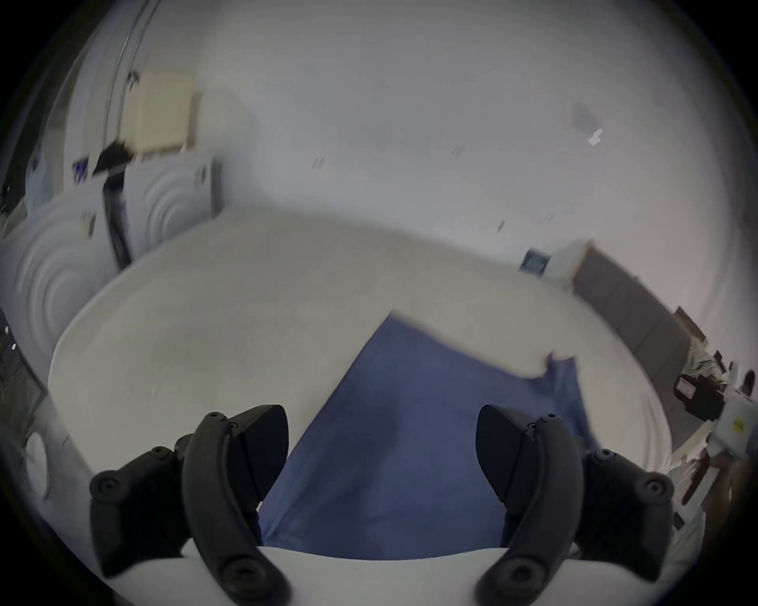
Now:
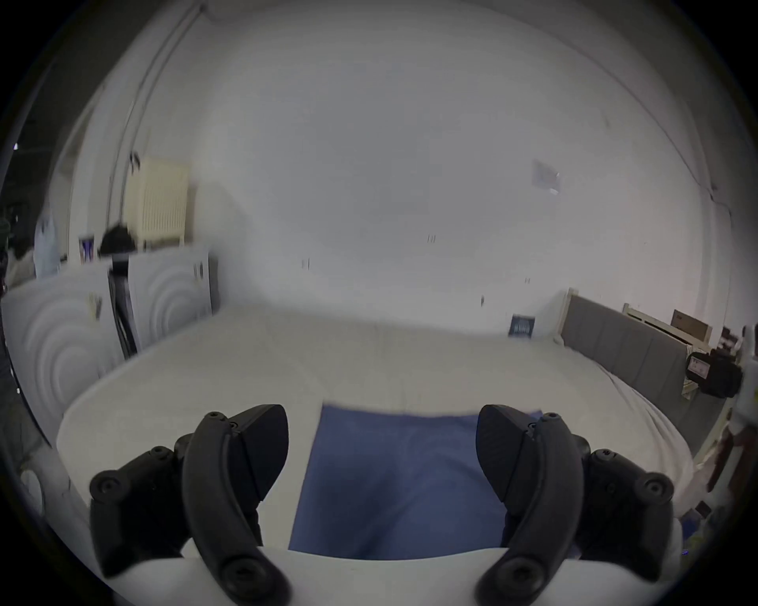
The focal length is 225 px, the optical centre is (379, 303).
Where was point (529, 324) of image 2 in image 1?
[543, 262]
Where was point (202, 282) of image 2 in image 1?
[203, 186]
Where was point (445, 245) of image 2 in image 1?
[470, 161]
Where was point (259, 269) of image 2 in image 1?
[266, 170]
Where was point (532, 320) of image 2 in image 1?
[547, 258]
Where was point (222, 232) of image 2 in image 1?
[227, 135]
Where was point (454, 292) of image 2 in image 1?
[473, 211]
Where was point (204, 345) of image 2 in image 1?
[203, 244]
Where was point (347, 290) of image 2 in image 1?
[360, 194]
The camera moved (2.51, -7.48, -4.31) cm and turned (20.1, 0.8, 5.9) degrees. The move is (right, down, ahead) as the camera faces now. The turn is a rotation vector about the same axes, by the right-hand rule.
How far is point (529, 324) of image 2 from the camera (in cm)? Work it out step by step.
In image 1: (543, 262)
Lens distortion: too large to triangulate
Depth by eye ≈ 118.9 cm
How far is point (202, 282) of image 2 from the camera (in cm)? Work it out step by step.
In image 1: (203, 186)
Lens distortion: too large to triangulate
Depth by eye ≈ 100.9 cm
